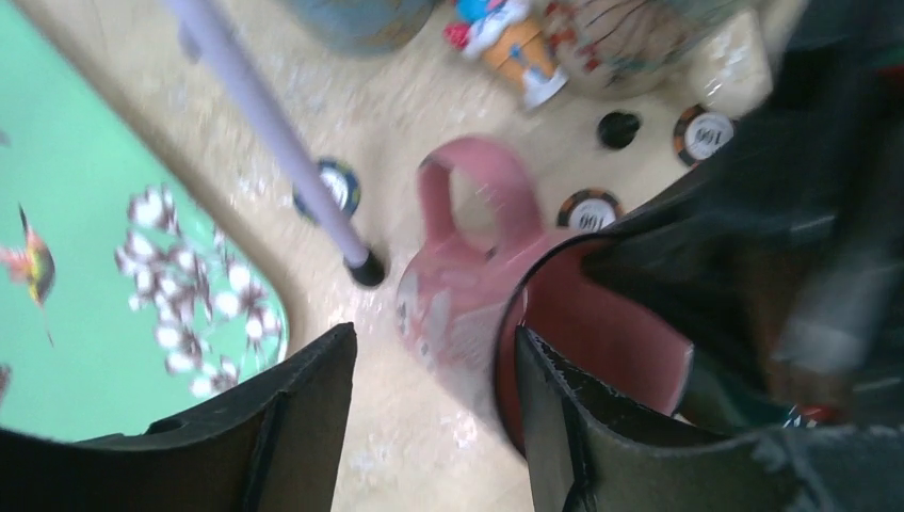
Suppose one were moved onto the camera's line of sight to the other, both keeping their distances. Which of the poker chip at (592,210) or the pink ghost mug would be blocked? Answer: The poker chip.
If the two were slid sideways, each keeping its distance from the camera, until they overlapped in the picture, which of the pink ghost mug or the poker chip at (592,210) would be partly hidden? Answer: The poker chip.
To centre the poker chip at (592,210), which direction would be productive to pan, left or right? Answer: Right.
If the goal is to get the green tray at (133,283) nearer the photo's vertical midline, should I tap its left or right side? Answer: Left.
